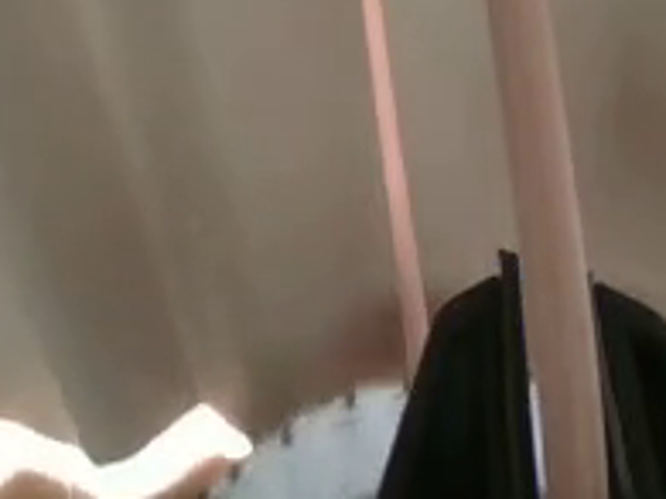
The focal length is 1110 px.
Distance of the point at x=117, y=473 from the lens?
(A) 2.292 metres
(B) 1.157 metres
B
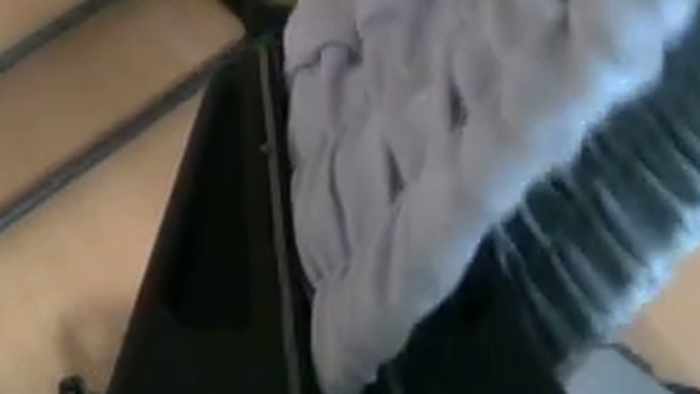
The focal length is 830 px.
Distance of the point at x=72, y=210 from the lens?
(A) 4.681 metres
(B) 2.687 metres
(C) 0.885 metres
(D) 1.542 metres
C
